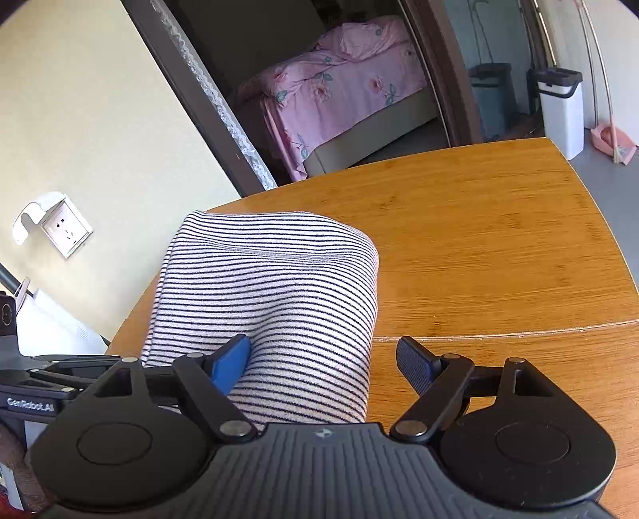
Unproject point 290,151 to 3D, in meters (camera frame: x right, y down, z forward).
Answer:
(-0.145, -0.555, 1.286)

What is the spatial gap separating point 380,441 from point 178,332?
0.453ft

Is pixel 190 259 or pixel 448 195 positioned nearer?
pixel 190 259

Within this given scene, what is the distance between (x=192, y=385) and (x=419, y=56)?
1.15 meters

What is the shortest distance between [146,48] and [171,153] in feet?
0.78

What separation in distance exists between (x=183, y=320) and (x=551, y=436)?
0.17 m

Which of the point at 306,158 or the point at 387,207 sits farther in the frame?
the point at 306,158

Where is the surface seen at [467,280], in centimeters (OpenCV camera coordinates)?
(10.7, 0.6, 20.2)

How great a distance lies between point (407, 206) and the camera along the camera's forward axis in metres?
0.29

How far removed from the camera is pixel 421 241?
9.82 inches

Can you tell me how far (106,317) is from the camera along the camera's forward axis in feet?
1.85

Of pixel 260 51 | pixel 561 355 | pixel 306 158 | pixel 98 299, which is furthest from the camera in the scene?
pixel 260 51

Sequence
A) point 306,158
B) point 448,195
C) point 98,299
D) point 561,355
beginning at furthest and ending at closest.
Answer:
point 306,158 → point 98,299 → point 448,195 → point 561,355

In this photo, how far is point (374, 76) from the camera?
49.22 inches

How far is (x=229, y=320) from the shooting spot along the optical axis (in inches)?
6.00

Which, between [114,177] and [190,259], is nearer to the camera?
[190,259]

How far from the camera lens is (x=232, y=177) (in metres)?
0.68

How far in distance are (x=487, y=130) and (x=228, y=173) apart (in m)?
1.19

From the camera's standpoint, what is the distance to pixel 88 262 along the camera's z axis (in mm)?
503

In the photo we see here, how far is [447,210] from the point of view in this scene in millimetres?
262

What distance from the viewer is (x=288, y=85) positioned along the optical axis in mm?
1117

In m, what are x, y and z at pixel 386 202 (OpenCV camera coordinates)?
(0.069, -0.076, 0.314)

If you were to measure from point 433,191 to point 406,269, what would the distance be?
0.11 metres
